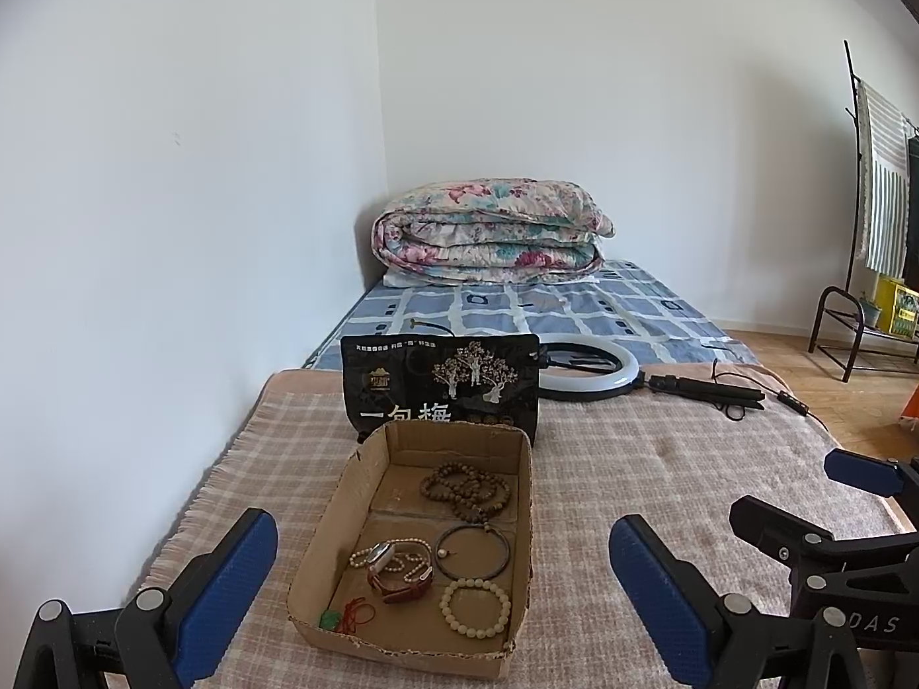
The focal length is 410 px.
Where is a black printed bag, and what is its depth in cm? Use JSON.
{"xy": [441, 389], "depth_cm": 48.3}
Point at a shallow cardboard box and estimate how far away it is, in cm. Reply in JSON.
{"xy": [332, 512], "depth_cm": 34.9}
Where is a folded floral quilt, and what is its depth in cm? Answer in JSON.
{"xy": [491, 234], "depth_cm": 115.0}
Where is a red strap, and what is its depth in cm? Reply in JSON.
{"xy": [399, 574], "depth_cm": 34.5}
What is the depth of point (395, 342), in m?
0.47
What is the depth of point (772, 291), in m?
1.53
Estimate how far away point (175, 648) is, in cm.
5.7
